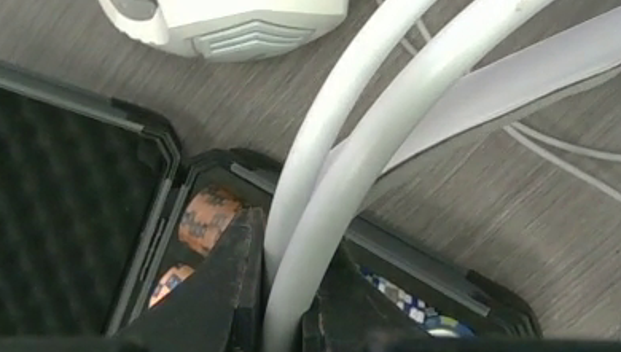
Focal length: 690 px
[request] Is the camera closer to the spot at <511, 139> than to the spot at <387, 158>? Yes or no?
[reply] No
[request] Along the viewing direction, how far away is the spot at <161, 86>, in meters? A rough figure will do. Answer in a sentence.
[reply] From where the picture was taken, the spot at <161, 86> is about 0.47 m away.
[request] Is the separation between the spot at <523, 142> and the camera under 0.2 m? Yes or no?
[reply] No
